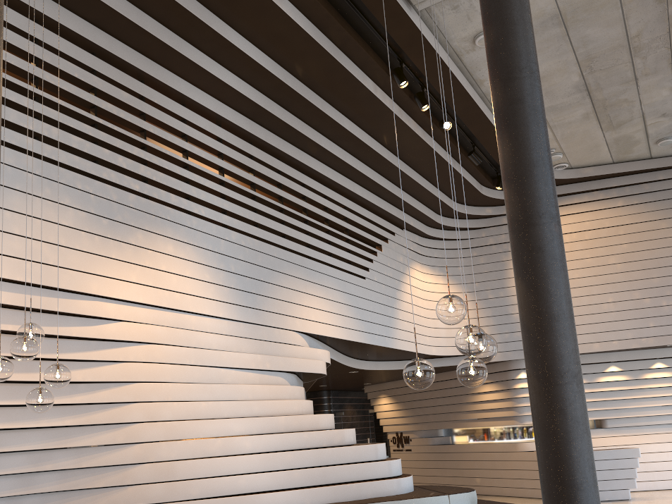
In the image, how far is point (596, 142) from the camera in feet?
36.2

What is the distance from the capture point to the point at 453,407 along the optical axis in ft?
45.1

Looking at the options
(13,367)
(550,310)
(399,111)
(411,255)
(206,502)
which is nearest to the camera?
(13,367)

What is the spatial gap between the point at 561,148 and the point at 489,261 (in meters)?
2.58

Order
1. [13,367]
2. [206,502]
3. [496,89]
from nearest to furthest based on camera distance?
[13,367]
[496,89]
[206,502]

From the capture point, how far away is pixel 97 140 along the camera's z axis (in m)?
5.71

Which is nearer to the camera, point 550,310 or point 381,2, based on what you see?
point 550,310

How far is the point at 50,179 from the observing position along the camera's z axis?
5122mm

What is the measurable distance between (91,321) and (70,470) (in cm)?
129

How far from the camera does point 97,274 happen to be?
5.29m

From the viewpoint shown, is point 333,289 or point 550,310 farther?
point 333,289

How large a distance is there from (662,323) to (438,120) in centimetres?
573

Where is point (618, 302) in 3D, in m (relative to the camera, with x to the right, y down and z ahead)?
(5.26, 0.94, 11.71)

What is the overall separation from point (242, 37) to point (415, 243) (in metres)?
6.23

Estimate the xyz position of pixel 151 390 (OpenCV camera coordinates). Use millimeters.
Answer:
(-1685, 1262, 5527)

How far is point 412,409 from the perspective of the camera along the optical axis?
587 inches

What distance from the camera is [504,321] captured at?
1221 cm

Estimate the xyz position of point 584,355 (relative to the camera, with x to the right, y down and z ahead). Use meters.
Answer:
(4.79, 2.00, 11.99)

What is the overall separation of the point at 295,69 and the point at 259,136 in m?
0.91

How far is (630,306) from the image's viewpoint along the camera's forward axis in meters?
11.6

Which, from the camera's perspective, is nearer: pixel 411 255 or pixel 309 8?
pixel 309 8

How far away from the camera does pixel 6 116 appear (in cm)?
489

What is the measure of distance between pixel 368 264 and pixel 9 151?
616 centimetres
